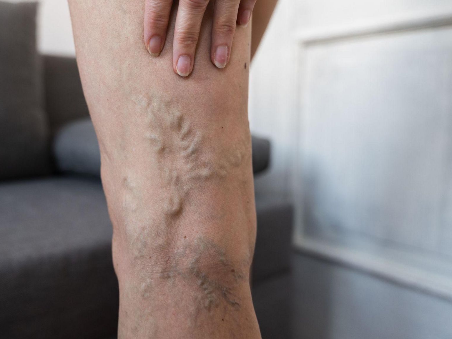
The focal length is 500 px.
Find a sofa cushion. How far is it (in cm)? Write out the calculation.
Position in the image: (89, 159)
Edge pixels: (53, 148), (268, 154)
Size in the image = √((268 − 53)² + (154 − 148)²) = 215 px
Real size ≈ 48.0 cm
Distance = focal length × real size / size in the image = 500 × 48.0 / 215 = 111.6 cm
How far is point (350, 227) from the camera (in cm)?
120.8
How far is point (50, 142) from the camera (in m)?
1.215
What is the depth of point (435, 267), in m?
1.055
